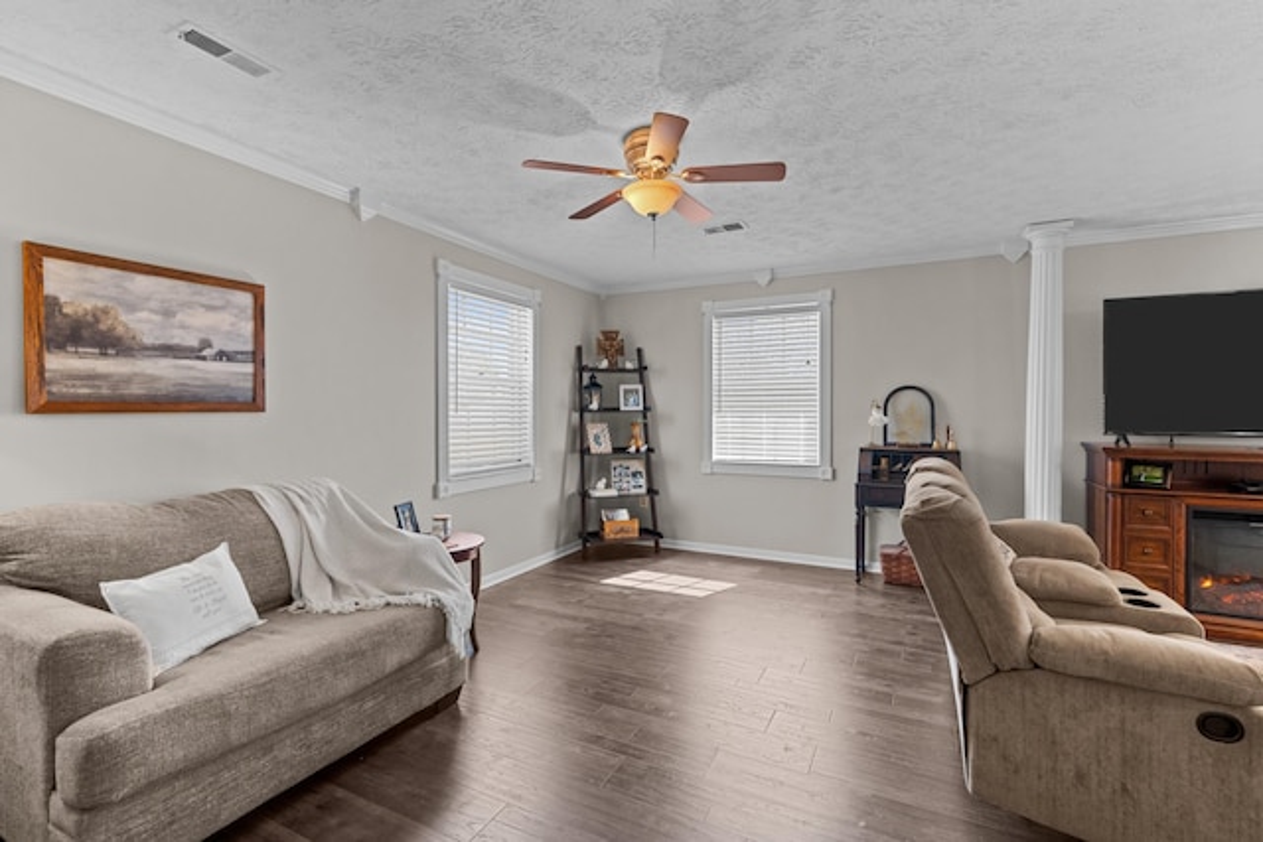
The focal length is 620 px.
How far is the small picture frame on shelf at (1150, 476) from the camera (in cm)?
369.5
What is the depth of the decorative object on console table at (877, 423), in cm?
486.3
